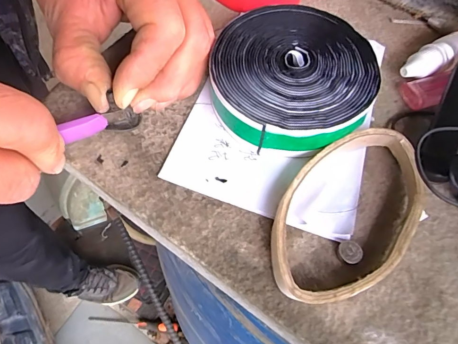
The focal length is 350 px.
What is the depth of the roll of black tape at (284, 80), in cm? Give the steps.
Opposite edges: (209, 78), (381, 78)
True span ≈ 10.3 cm
Apparent span = 381 - 209 = 172 px
Distance = focal length * true span / apparent span = 350 * 10.3 / 172 = 21.0 cm
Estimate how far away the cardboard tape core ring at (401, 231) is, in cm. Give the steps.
Opposite edges: (347, 135), (347, 298)
True span ≈ 8.2 cm
Apparent span = 298 - 135 = 163 px
Distance = focal length * true span / apparent span = 350 * 8.2 / 163 = 17.6 cm
